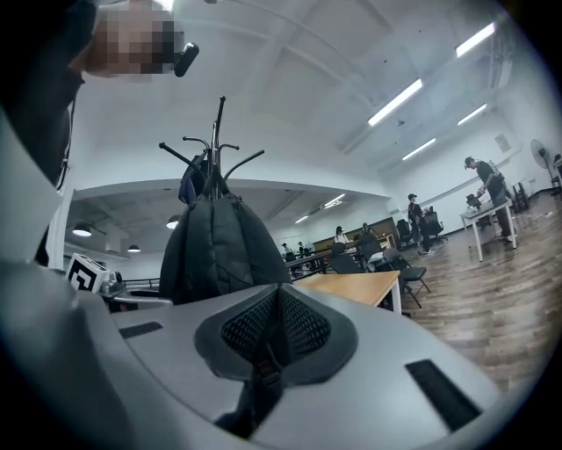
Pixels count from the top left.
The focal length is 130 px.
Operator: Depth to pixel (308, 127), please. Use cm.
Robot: I'd estimate 266.8 centimetres.
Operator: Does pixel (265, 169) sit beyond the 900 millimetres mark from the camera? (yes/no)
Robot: yes
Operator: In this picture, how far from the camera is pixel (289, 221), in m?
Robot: Maybe 6.154 metres.
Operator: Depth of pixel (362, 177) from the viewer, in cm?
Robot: Roughly 357.6 centimetres.
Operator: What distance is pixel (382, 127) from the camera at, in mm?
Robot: Roughly 2592 millimetres from the viewpoint.
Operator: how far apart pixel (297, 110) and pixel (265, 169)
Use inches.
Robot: The distance is about 61.6 inches.
